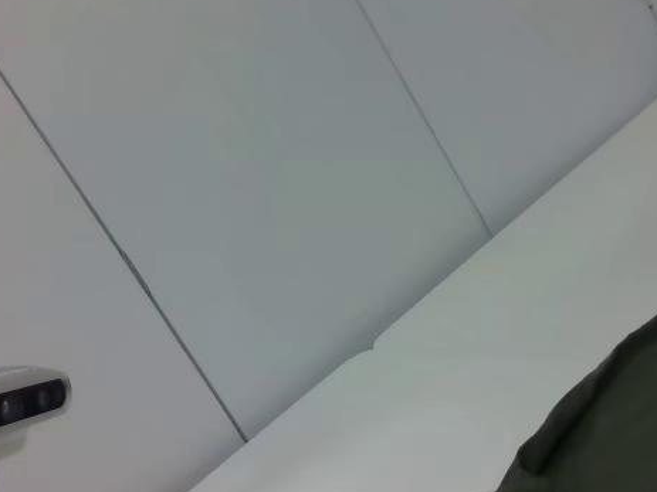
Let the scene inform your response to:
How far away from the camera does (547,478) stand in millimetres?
517

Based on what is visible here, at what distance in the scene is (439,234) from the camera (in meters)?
1.015

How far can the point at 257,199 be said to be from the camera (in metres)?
0.917

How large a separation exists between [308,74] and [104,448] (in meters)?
0.447

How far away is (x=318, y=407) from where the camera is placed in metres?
0.848

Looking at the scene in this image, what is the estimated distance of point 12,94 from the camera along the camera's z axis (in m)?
0.810

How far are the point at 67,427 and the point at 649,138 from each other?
720 millimetres

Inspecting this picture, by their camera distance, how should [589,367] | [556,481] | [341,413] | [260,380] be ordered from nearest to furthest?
[556,481], [589,367], [341,413], [260,380]

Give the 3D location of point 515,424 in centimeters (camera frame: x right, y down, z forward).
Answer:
(12.9, 12.4, 60.2)

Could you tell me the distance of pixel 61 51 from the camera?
32.73 inches

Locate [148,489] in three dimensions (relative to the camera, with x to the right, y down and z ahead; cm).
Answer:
(-17.8, 24.1, 85.4)

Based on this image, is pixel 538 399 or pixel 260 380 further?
pixel 260 380

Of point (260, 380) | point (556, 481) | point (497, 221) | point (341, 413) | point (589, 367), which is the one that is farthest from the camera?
point (497, 221)

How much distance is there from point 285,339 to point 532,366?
33.0 cm

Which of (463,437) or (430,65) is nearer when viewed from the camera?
(463,437)

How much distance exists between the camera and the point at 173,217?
87.7cm

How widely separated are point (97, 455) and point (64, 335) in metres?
0.122

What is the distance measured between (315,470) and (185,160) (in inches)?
13.69

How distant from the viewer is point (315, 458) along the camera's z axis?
2.434 ft

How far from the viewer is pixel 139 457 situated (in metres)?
0.853

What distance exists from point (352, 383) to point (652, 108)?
579mm

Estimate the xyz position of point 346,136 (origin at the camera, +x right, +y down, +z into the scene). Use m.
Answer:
(0.021, -0.123, 0.966)

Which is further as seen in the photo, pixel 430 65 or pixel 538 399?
pixel 430 65
